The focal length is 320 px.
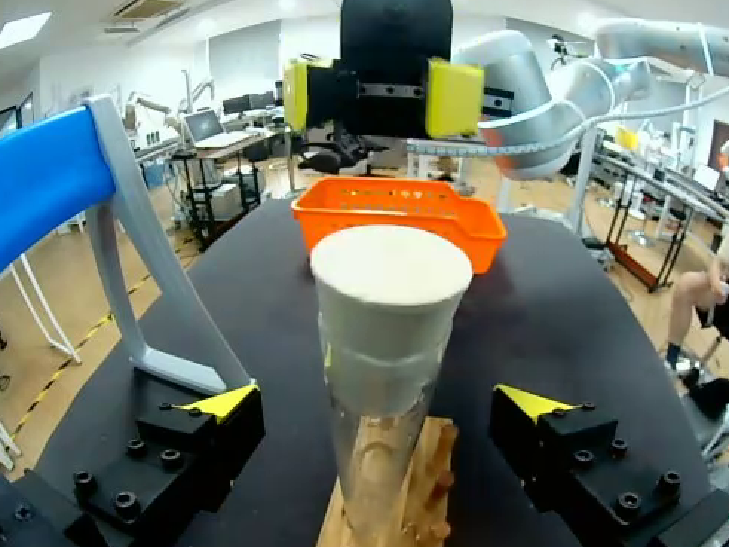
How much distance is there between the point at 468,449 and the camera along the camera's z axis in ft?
0.710

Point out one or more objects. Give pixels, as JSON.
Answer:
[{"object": "test tube", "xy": [368, 458]}]

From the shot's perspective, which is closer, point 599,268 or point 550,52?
point 599,268

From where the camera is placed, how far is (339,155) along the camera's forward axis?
6.744 ft

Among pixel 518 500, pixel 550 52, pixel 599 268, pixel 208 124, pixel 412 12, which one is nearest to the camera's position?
pixel 412 12

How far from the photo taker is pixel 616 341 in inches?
11.74

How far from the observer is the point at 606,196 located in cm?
336.1

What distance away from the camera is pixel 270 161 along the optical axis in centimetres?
433.5

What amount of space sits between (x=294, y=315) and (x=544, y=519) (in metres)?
0.329

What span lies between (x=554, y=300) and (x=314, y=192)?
39.4 cm

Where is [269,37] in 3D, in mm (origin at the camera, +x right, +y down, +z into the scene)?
(-1722, -4168, 4256)

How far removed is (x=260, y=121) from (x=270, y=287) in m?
5.213

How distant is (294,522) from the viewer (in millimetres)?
168

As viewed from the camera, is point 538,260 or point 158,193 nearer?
point 538,260

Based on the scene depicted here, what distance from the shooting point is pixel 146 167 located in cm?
380.9

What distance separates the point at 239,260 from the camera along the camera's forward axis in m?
0.469

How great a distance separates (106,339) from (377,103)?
6.361 ft

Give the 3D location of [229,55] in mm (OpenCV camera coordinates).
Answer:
(-2587, -4101, 4507)
